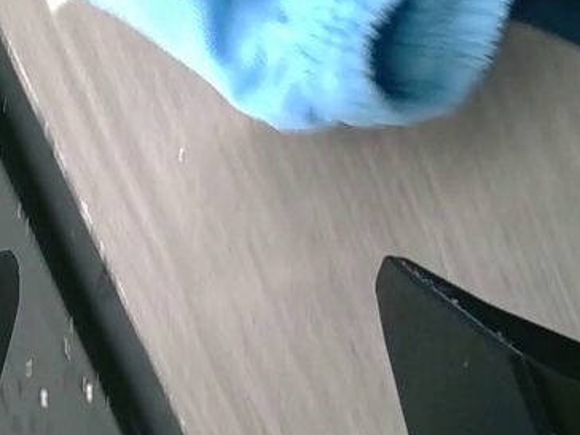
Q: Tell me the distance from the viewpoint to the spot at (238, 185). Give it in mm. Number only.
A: 263
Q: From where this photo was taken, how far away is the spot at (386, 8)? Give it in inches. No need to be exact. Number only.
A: 7
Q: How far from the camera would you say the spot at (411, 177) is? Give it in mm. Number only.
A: 248
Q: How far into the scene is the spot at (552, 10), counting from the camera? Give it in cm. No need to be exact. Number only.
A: 21
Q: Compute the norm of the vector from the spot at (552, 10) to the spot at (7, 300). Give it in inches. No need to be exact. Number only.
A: 8
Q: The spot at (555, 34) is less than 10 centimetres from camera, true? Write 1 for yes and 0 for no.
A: 0
